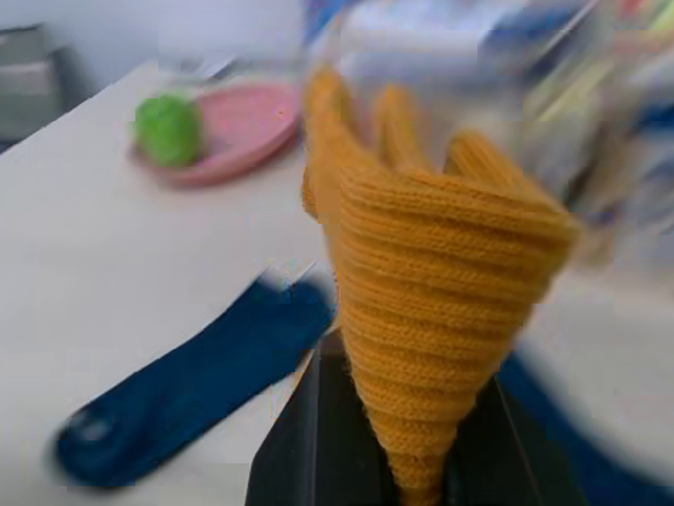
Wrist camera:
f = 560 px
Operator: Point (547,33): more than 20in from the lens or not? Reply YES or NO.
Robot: NO
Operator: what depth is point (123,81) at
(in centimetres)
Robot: 86.8cm
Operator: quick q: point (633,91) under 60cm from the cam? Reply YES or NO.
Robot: YES
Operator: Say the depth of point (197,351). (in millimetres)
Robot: 381mm
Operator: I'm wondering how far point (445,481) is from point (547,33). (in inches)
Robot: 10.8in
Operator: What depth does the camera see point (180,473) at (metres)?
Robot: 0.311m
